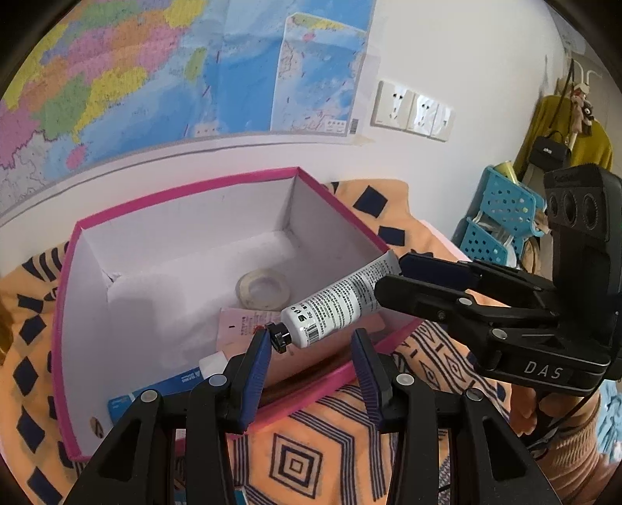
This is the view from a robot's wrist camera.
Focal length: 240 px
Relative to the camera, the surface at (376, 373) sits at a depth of 8 cm.
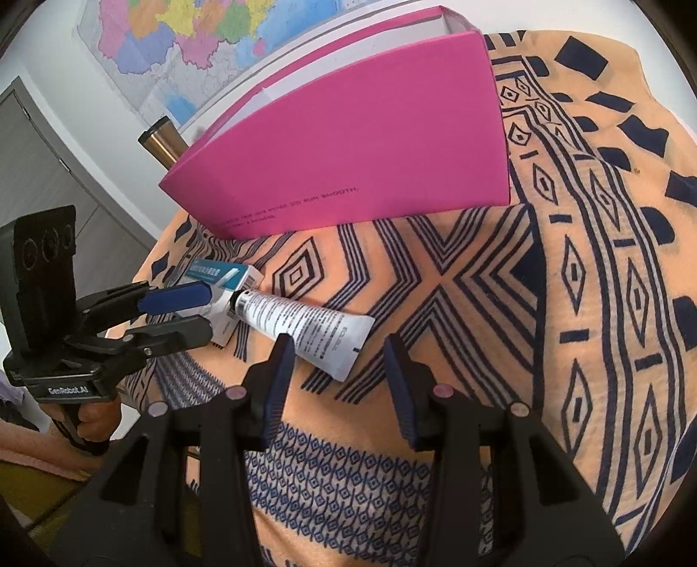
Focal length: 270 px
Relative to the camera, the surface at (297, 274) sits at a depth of 19 cm.
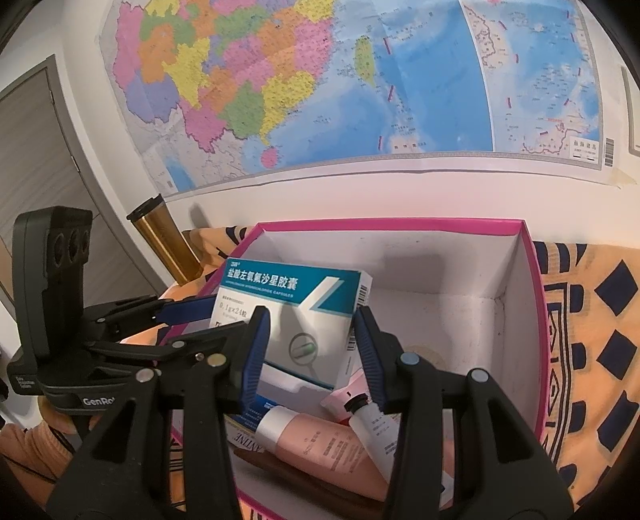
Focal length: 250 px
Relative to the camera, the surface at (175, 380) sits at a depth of 7 cm.
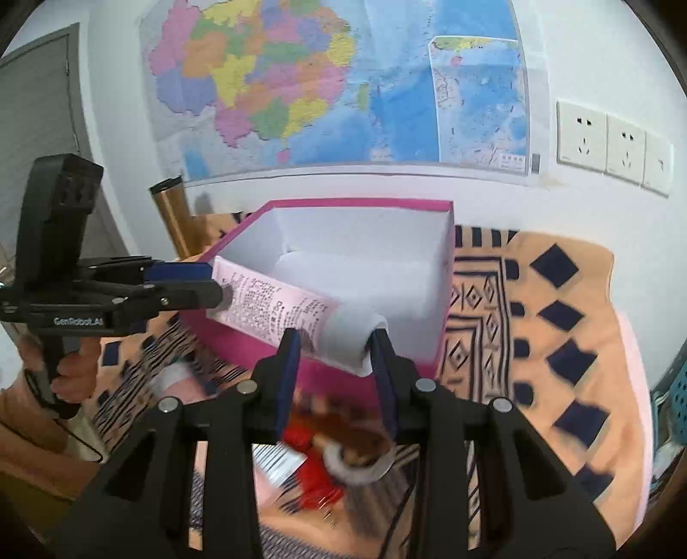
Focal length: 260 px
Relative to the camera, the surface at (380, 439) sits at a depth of 19 cm.
